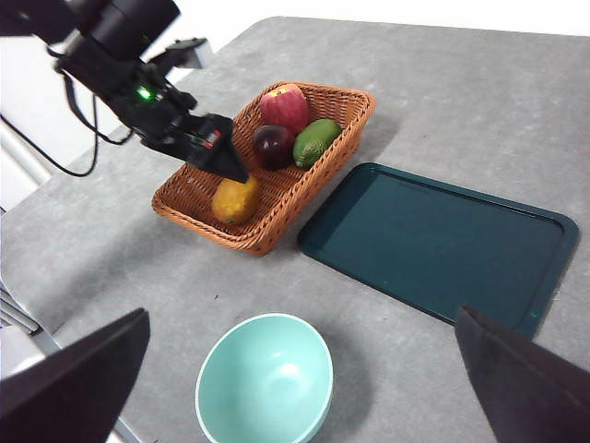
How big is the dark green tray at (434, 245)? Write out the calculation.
Actual size ≈ 27.1 cm
Opposite edges: (312, 216), (560, 284)
Size in pixels = sqrt((560 - 312)^2 + (284 - 216)^2) = 257 px
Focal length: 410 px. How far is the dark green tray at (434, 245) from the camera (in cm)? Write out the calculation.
Distance from the camera = focal length * actual size / size in pixels = 410 * 27.1 / 257 = 43.2 cm
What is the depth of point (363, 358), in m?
0.394
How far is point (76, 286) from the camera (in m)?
0.556
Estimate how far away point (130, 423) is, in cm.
41.2
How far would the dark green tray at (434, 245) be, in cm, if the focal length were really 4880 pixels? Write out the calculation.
Distance from the camera = focal length * actual size / size in pixels = 4880 * 27.1 / 257 = 514.6 cm
